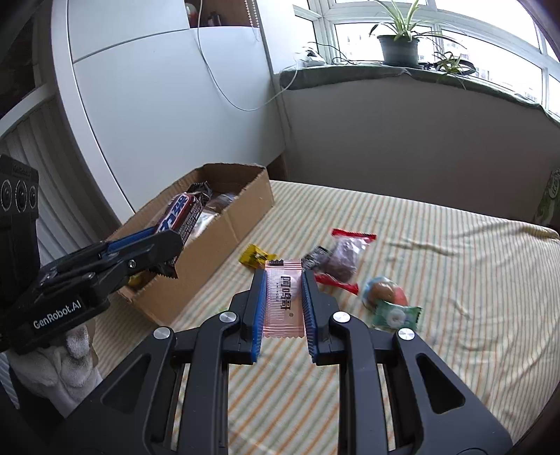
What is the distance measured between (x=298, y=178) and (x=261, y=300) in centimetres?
86.0

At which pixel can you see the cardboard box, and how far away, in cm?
(224, 238), 25.7 cm

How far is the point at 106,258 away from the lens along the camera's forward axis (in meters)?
0.089

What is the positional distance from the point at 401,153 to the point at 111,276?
75.4 cm

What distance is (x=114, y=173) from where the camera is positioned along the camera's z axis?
0.326 m

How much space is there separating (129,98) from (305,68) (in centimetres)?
55.3

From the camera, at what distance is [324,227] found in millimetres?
284

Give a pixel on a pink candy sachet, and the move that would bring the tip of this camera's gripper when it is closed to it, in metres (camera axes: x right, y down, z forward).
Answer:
[283,297], offset (0.000, 0.006, -0.014)

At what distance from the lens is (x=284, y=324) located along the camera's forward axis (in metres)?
0.106

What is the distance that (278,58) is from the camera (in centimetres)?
65.0

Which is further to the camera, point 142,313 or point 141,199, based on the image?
point 141,199

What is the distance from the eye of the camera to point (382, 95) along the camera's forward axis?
1.714ft

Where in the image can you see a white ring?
[395,317]

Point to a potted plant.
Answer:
[399, 45]

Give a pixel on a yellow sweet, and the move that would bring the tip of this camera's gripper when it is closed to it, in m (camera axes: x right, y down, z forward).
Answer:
(255, 255), offset (-0.032, 0.005, 0.132)

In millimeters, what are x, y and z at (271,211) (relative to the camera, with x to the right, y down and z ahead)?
(-16, -14, 333)

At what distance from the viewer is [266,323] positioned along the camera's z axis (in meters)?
0.106

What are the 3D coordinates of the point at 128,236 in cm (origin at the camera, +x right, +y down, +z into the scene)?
(-12.1, 1.2, 13.9)

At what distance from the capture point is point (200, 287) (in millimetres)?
240

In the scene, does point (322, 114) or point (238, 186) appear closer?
point (238, 186)

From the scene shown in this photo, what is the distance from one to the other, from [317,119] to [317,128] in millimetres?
35

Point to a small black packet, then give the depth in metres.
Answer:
[315, 255], 0.244 metres

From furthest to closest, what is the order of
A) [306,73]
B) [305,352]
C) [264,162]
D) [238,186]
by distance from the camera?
[264,162]
[306,73]
[238,186]
[305,352]
